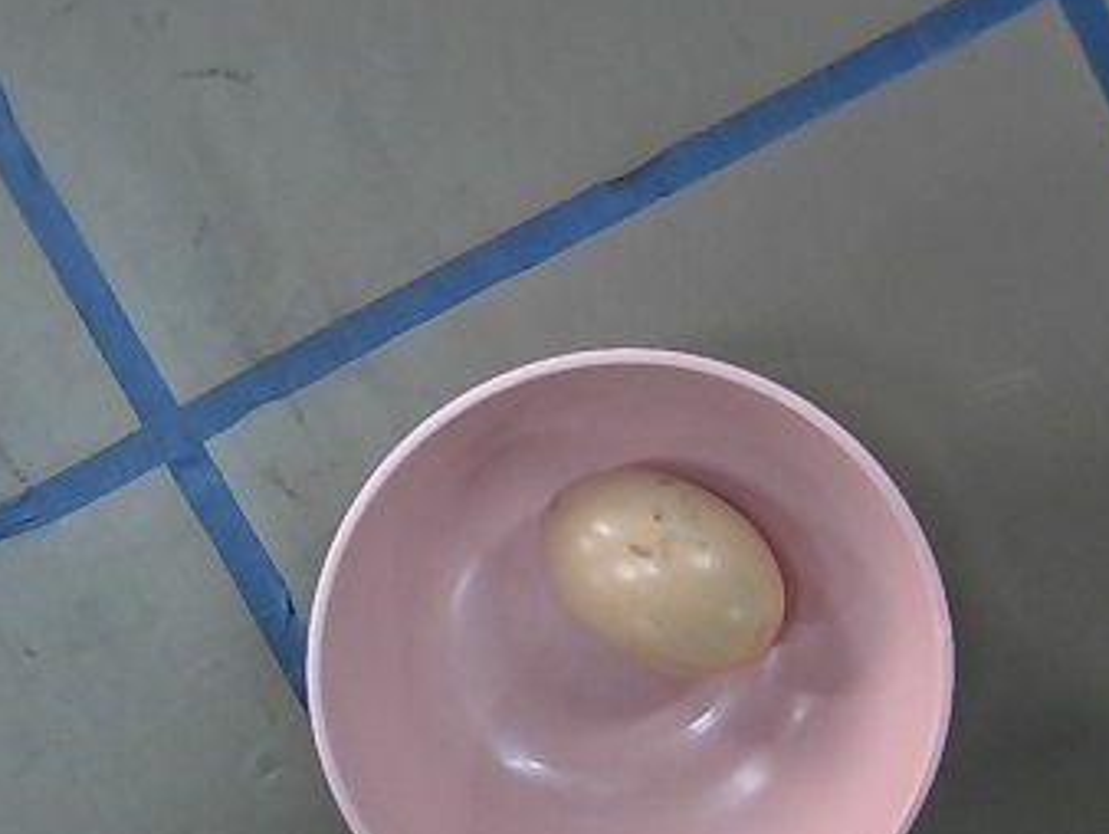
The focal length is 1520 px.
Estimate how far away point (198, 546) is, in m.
0.332
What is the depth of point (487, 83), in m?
0.319
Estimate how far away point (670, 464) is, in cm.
31.2
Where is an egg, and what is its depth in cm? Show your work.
Location: (654, 559)
Opposite edges: (559, 495), (770, 645)
Size in the image = sqrt((770 - 559)**2 + (645 - 495)**2) = 259 px
True size ~ 5.3 cm
Distance from the camera = focal length * true size / size in the image = 1520 * 5.3 / 259 = 31.1 cm
